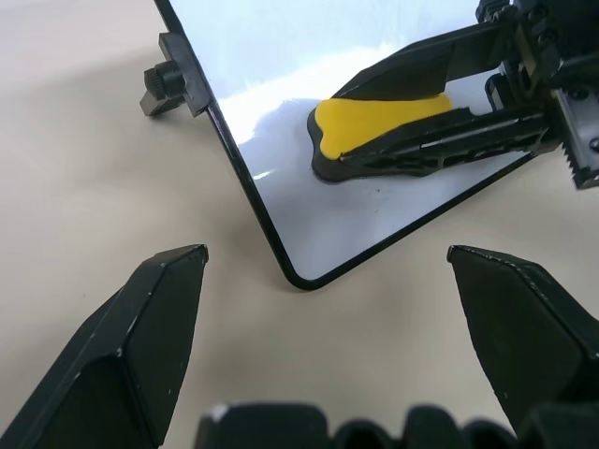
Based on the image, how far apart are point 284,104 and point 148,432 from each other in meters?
0.136

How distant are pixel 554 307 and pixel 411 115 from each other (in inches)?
4.29

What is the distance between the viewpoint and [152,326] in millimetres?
67

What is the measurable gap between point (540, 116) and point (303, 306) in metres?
0.118

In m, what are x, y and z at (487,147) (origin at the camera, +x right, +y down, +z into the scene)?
(0.069, -0.029, 0.135)

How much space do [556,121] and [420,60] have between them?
53 mm

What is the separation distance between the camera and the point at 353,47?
0.177 meters

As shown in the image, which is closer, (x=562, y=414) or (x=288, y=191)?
(x=562, y=414)

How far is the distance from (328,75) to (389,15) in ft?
0.162

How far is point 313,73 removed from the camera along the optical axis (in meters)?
0.169

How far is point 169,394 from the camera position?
74 millimetres

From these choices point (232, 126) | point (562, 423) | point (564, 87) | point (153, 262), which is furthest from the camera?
point (232, 126)

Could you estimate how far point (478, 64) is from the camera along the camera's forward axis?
150 millimetres

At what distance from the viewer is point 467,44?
0.462 feet

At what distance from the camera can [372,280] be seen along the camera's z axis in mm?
178

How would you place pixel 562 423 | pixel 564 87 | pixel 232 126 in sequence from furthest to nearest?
pixel 232 126, pixel 564 87, pixel 562 423

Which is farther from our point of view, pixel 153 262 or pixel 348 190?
pixel 348 190

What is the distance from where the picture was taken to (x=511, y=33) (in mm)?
136

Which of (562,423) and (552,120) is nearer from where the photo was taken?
(562,423)

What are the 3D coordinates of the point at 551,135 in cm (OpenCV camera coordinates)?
(9.1, -3.3, 13.1)

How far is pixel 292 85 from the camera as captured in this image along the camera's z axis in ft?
0.543

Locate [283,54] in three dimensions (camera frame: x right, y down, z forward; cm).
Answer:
(-0.7, -7.7, 16.4)

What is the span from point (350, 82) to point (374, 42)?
45mm
